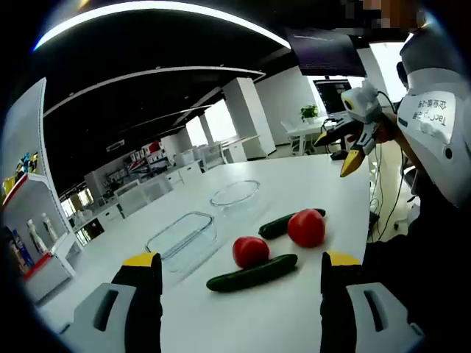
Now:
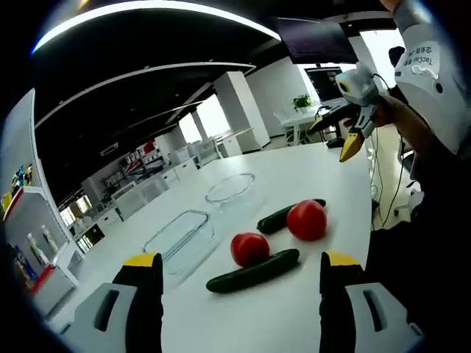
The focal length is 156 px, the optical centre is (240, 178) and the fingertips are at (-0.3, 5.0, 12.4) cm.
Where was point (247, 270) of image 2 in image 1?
[247, 271]
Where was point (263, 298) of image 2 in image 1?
[261, 299]
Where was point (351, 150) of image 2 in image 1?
[351, 166]
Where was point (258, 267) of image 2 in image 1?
[258, 268]
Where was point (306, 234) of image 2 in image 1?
[305, 241]
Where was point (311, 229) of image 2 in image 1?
[310, 237]
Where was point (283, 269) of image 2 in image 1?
[282, 272]
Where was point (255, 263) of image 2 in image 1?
[255, 265]
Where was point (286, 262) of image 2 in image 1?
[285, 266]
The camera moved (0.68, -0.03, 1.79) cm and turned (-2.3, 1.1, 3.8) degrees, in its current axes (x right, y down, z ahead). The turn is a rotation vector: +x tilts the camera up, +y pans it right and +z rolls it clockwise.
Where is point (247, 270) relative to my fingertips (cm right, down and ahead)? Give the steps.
Same point in image 1: (247, 271)
Lens distortion: too large to triangulate
Depth by eye ≈ 21.9 cm
Right of the camera ≈ 1.1 cm
Down from the camera ≈ 14.7 cm
Offset = (right, down, depth) − fingertips = (1.1, 14.7, 21.9) − (-0.3, 5.0, 12.4) = (1.4, 9.7, 9.5) cm
If I closed now, would that point be between the fingertips? no
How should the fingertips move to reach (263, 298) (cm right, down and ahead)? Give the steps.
Same point in image 1: (261, 299)
Lens distortion: too large to triangulate
Depth by eye ≈ 18.6 cm
Right of the camera ≈ 3.4 cm
Down from the camera ≈ 18.5 cm
Offset = (right, down, depth) − fingertips = (3.4, 18.5, 18.6) − (-0.3, 5.0, 12.4) = (3.7, 13.5, 6.2) cm
If I closed now, would that point be between the fingertips? no
